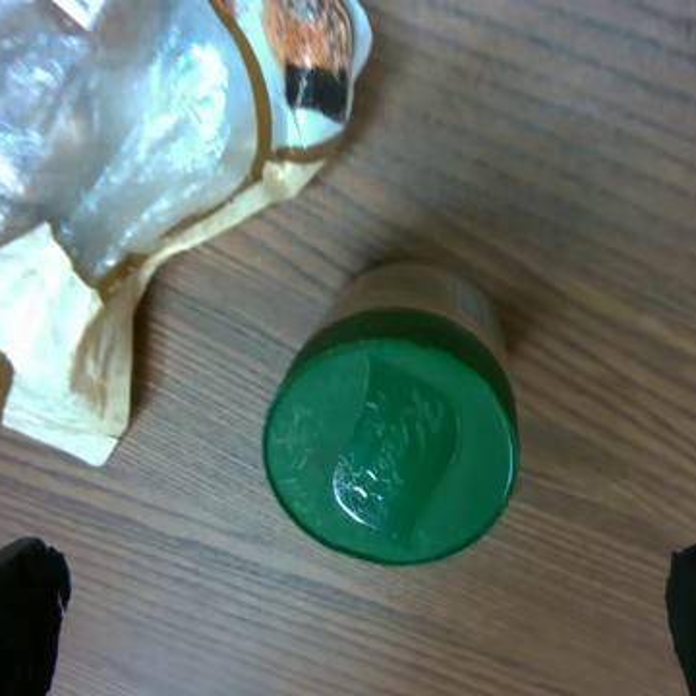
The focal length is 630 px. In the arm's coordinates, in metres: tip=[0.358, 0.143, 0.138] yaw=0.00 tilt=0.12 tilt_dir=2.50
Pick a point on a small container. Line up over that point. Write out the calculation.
Small container: pixel (391, 428)
Going straight down, the gripper lands at: (404, 401)
Offset right in the image ≈ -0.003 m
Offset up in the image ≈ -0.007 m
Image right, in the arm's axes = (cos(yaw), sin(yaw)) = (cos(0.00), sin(0.00)) = (1.000, 0.000)
Image up, in the arm's axes = (-sin(yaw), cos(yaw)) = (0.000, 1.000)
Move = offset right × image right + offset up × image up = -0.003 × (1.000, 0.000) + (-0.007) × (0.000, 1.000) = (-0.003, -0.007) m
New position = tip + move = (0.358, 0.143) + (-0.003, -0.007) = (0.355, 0.136) m
Distance to move = √((-0.003)² + (-0.007)²) = 0.008 m
Lined up before the move (within 0.02 m)? 0.008 < 0.02, so yes
